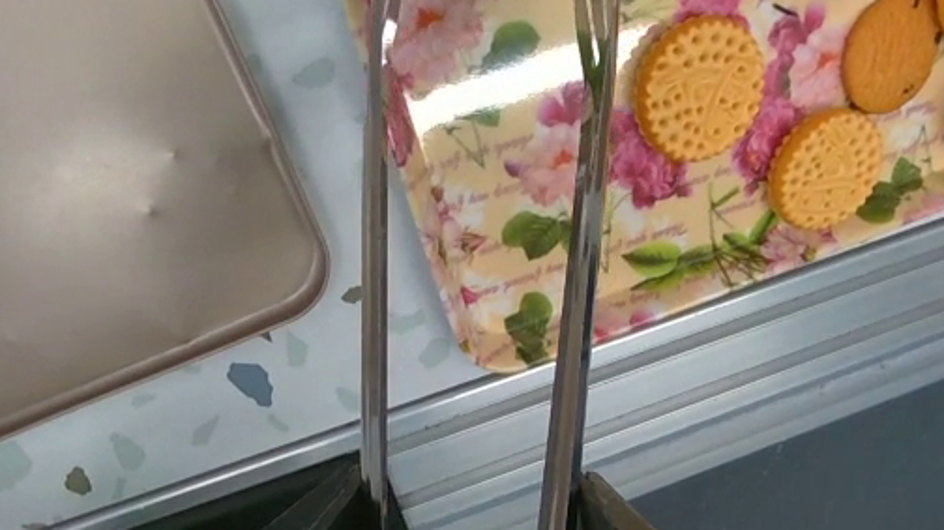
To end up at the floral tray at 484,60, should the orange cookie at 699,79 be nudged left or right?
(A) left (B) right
(A)
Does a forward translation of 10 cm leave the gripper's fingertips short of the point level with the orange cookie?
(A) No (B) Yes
(B)
